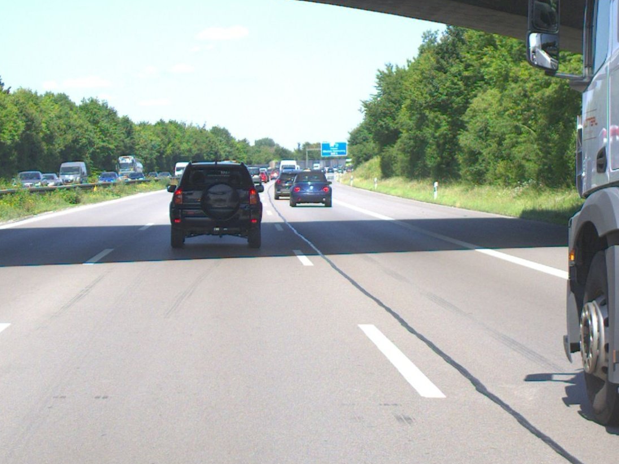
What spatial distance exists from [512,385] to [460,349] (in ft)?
8.72

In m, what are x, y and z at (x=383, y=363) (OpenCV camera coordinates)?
(0.58, 1.02, 15.28)

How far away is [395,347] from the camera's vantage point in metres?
16.6

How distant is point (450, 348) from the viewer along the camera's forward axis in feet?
54.4

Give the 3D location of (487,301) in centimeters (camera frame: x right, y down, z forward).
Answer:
(203, 80, 2229)

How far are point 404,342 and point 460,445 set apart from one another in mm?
6227

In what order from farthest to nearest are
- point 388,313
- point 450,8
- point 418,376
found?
point 450,8
point 388,313
point 418,376

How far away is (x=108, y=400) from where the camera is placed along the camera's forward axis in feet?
41.4

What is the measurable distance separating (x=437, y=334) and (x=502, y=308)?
3.40 meters

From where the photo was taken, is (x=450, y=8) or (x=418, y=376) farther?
(x=450, y=8)

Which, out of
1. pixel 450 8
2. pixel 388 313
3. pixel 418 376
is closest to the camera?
pixel 418 376

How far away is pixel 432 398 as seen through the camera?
509 inches

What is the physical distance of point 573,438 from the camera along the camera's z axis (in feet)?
36.6

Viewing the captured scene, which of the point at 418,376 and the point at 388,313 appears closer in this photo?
the point at 418,376

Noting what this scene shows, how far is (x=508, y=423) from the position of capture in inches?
464

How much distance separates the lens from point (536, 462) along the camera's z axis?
10.3m

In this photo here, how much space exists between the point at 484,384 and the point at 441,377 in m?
0.43

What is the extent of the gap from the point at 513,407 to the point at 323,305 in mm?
8809

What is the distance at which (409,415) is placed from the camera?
1216 centimetres

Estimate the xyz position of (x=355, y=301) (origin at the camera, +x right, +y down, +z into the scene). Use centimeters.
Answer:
(52, 78, 2208)

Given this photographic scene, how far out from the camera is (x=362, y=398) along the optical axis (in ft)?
42.4

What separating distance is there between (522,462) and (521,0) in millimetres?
40248
